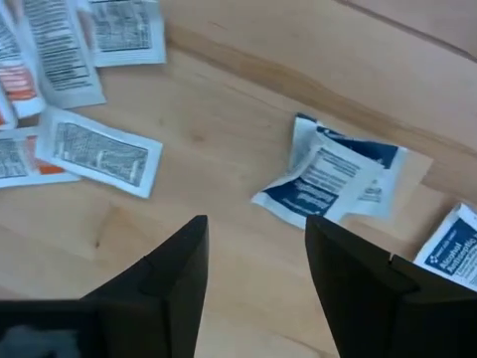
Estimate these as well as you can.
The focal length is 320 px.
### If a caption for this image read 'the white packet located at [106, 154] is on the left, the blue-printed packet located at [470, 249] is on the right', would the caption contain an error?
no

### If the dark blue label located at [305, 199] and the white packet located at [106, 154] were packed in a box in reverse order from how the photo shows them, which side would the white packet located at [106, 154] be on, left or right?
right

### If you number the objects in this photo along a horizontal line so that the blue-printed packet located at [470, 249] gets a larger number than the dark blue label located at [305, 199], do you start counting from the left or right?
left

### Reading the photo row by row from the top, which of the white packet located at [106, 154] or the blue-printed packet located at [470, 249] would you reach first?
the white packet

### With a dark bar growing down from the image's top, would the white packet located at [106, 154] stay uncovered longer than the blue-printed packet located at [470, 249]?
no

